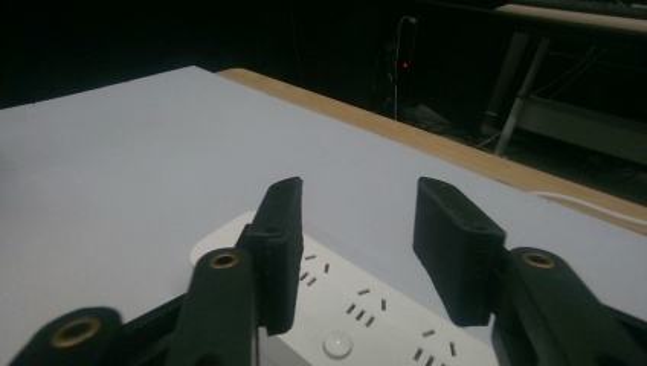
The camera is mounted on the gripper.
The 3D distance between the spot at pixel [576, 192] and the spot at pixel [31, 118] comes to 0.67 metres.
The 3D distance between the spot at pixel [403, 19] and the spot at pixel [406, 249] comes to 1.87 metres.
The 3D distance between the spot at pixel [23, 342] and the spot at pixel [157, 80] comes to 0.47 metres.
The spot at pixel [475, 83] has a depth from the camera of 1.77 metres.
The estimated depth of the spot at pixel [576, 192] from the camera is 0.38 metres.
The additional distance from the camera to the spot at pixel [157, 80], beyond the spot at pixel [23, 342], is 0.37 metres.
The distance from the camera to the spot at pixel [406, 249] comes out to 0.28 metres.
